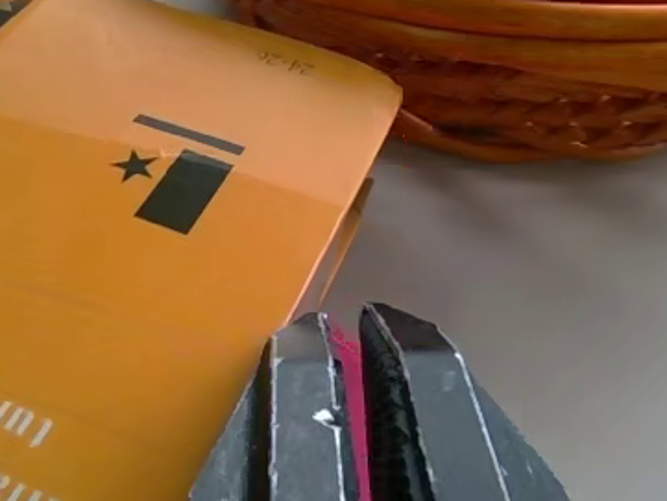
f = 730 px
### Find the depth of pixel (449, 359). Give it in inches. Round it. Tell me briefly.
The camera sees pixel (449, 359) at a depth of 3 in.

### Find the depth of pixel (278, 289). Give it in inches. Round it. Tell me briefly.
The camera sees pixel (278, 289) at a depth of 4 in.

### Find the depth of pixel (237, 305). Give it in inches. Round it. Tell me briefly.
The camera sees pixel (237, 305) at a depth of 4 in.

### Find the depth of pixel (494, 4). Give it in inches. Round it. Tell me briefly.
The camera sees pixel (494, 4) at a depth of 5 in.

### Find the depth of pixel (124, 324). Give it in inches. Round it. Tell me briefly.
The camera sees pixel (124, 324) at a depth of 4 in.

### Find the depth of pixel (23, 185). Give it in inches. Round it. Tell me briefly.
The camera sees pixel (23, 185) at a depth of 5 in.

